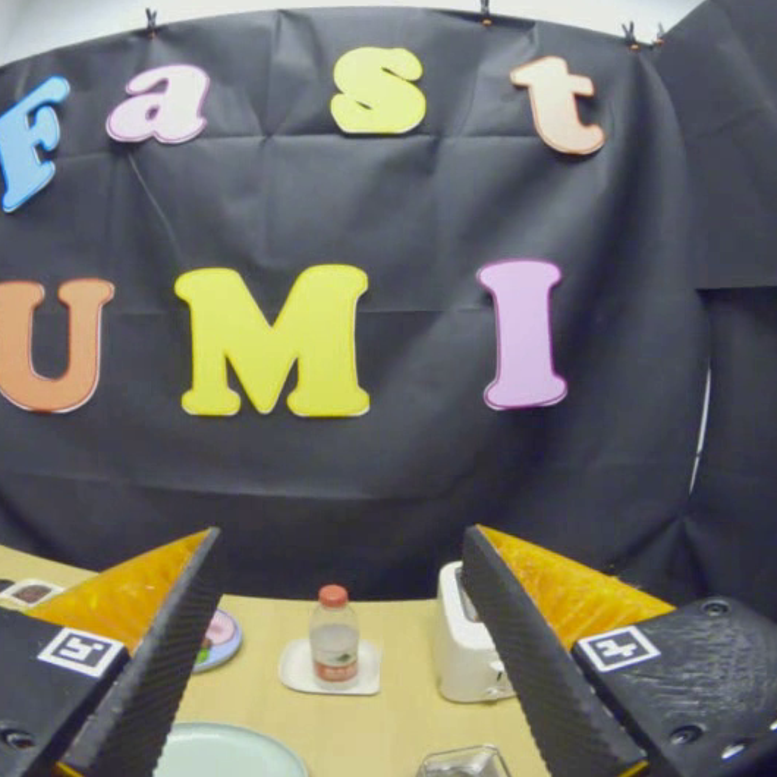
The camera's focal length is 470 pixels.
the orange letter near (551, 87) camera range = 84.4 centimetres
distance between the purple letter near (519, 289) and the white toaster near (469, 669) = 68.8 centimetres
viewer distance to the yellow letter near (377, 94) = 84.3 centimetres
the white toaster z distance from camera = 37.4 centimetres
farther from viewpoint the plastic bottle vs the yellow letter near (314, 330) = The yellow letter
